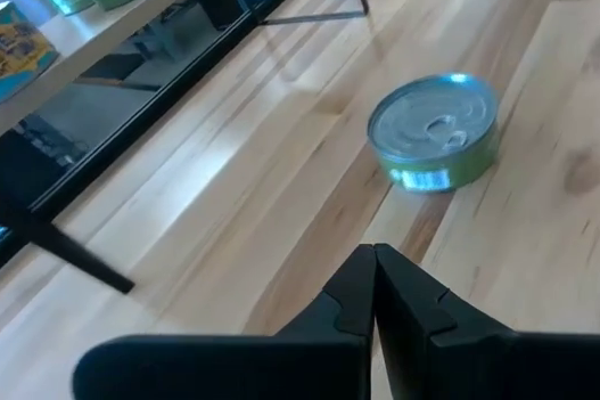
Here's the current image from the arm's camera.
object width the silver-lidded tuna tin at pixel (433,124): 8 cm
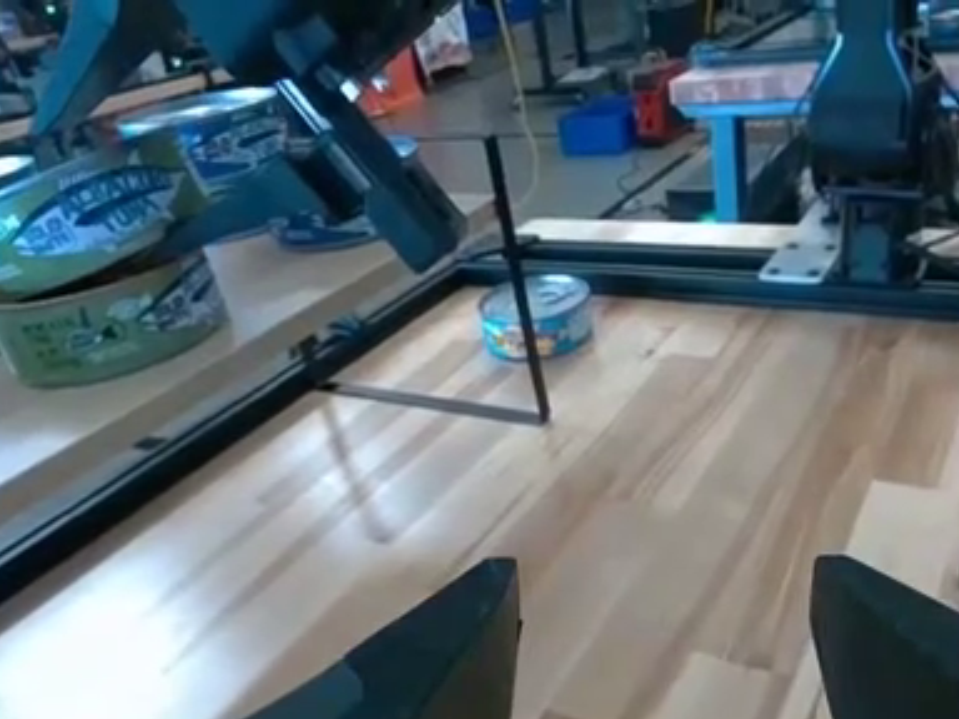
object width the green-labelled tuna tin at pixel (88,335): 4 cm
